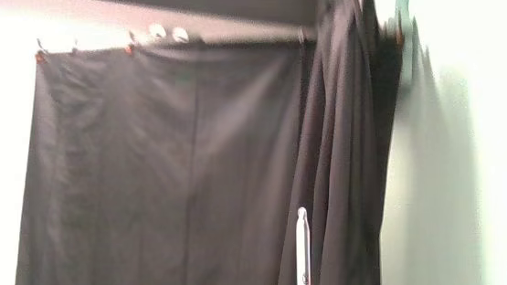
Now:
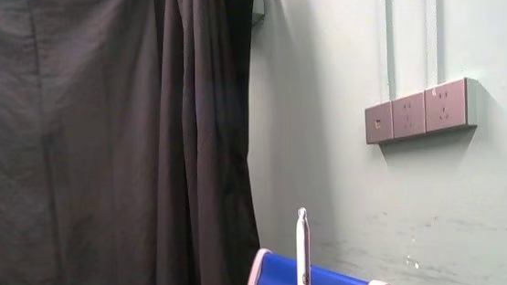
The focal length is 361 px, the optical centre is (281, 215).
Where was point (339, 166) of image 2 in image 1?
[496, 262]
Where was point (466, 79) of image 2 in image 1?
out of view
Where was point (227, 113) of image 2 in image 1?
[362, 188]
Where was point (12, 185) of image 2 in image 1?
[157, 240]
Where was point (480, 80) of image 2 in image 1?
out of view
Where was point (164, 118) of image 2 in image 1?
[297, 188]
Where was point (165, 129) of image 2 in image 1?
[296, 199]
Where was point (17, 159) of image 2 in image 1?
[165, 216]
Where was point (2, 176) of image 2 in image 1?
[151, 231]
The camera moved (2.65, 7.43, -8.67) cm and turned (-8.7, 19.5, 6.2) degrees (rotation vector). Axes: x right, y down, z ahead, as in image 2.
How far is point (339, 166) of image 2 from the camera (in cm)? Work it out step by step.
In image 1: (496, 262)
Lens distortion: small
Without the rotation = (496, 262) rotated by (8.7, -19.5, -6.2) degrees = (353, 190)
Shift in y = 190 - 166 = 24 px
Pixels from centre = 190 - 215 = -25 px
Depth = (focal length * move down - pixels from centre * move ahead) / shift = (361 * 7.43 - (-25) * (-8.67)) / 24 = (2682.23 - 216.75) / 24 = 2465.48 / 24 = 102.7 cm
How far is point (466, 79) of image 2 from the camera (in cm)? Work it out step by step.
In image 1: out of view, so can't triangulate
Depth by eye ~ 64.9 cm
